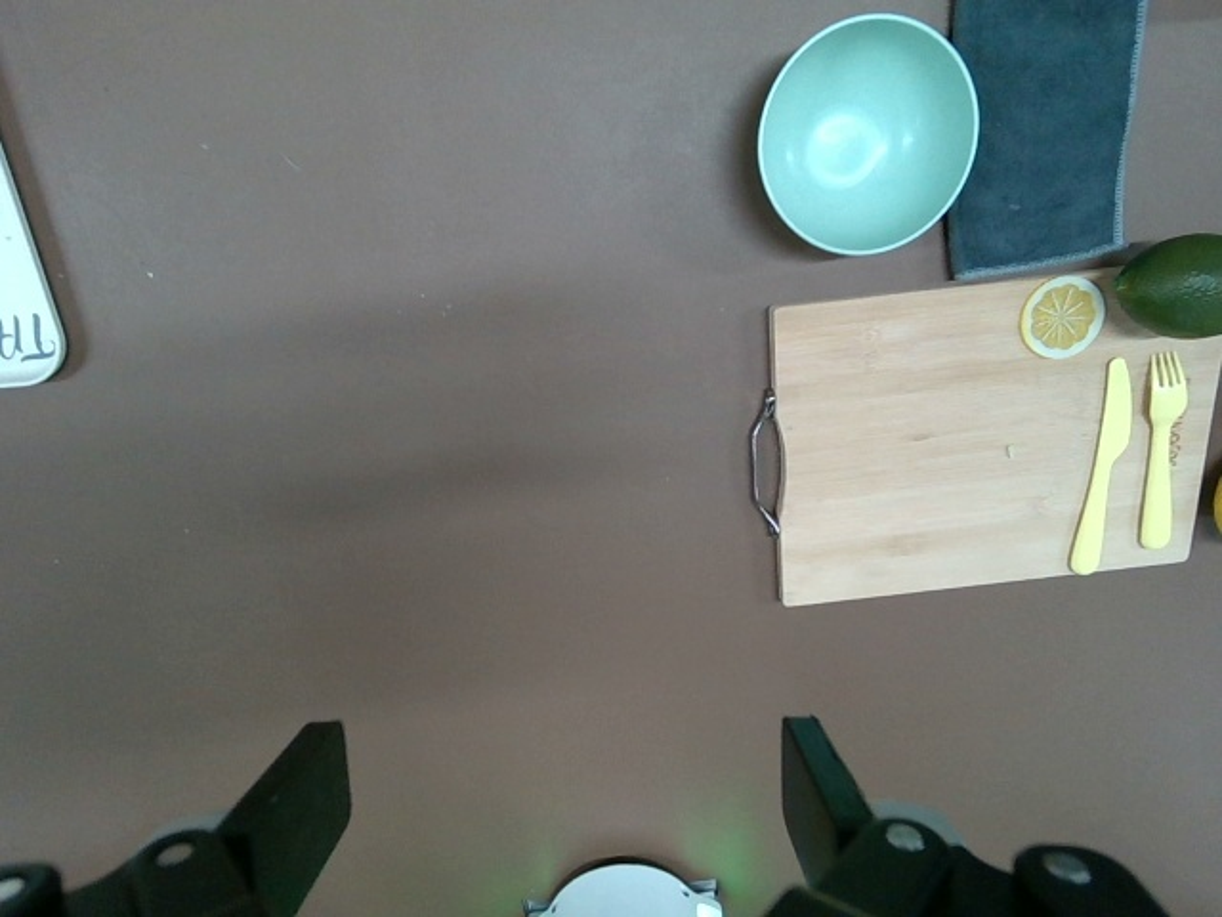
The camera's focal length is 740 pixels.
[request] Ignore everything else; how wide is the lemon slice at (1062, 314)? Use centimetres.
[reply] Maybe 5.9 cm.
